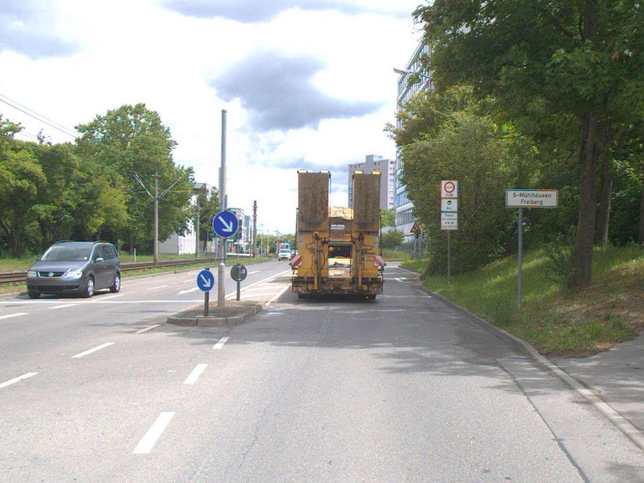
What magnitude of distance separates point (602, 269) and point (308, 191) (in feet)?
25.6

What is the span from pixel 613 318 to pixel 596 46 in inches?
175

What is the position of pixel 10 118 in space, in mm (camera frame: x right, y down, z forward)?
(-18306, -6905, 47882)

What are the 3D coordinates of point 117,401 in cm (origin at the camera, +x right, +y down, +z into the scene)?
(-201, 150, 790)

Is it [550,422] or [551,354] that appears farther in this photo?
[551,354]

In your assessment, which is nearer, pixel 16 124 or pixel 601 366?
pixel 601 366

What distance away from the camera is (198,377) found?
923 centimetres

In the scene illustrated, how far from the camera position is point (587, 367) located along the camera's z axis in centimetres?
992

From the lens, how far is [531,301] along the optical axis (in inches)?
654

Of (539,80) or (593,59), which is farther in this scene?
(539,80)

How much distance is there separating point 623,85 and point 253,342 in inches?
297

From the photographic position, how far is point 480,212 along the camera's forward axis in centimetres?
3149

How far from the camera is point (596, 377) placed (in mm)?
9106

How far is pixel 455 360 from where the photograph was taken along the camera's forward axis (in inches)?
423

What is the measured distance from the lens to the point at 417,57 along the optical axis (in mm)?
15160

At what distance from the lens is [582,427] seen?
21.8ft

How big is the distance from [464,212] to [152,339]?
74.0 feet

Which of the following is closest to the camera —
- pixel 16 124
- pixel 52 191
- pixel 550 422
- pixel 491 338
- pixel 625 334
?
pixel 550 422

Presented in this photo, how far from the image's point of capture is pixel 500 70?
14652mm

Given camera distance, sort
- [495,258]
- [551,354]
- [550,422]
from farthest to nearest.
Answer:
[495,258] → [551,354] → [550,422]

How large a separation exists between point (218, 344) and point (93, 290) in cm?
1288

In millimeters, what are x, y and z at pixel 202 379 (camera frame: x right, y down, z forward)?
(-1367, 1505, 9129)

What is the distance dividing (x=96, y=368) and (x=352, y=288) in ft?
39.2
